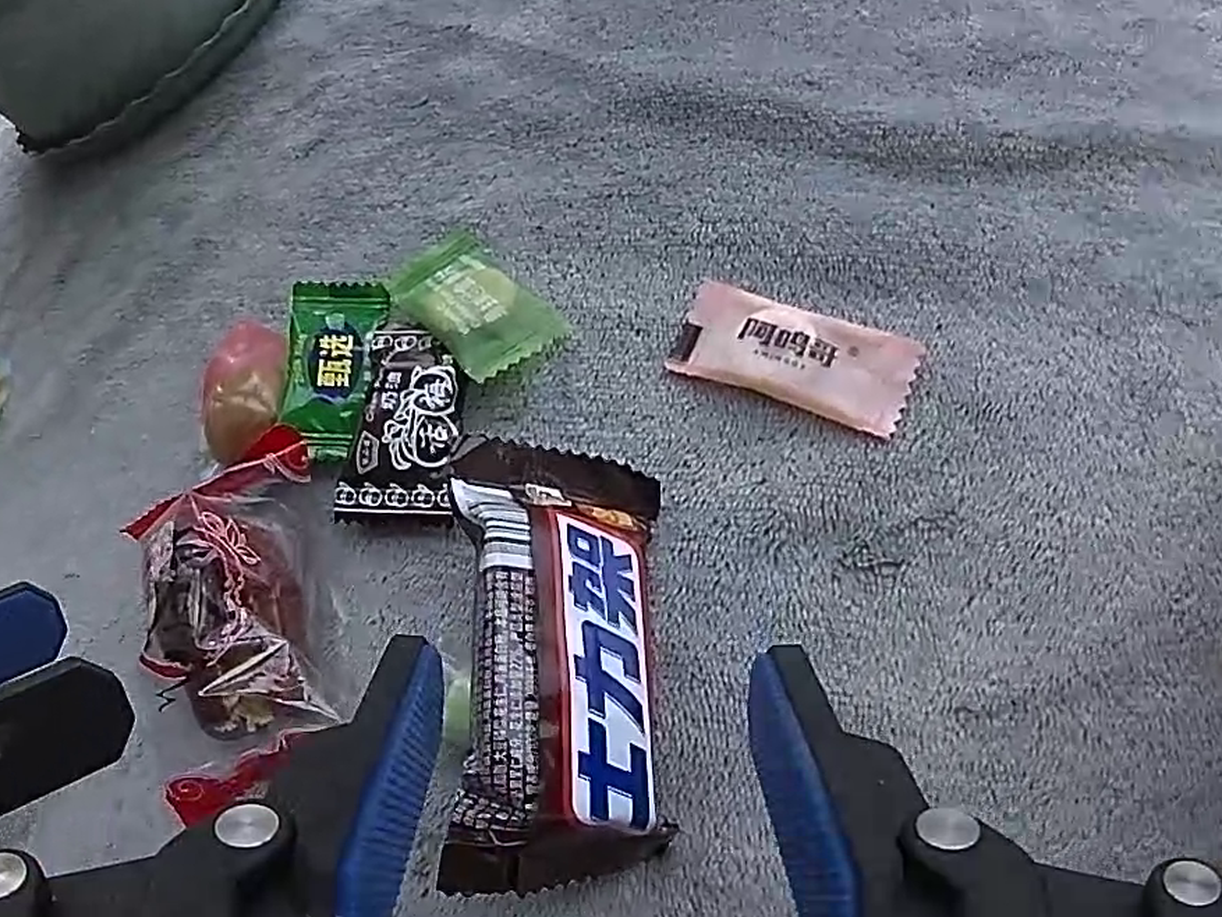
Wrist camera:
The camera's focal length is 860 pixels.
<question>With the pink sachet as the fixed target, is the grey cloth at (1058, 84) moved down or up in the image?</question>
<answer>Down.</answer>
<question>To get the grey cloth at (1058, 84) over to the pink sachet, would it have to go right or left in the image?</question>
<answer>Left.</answer>
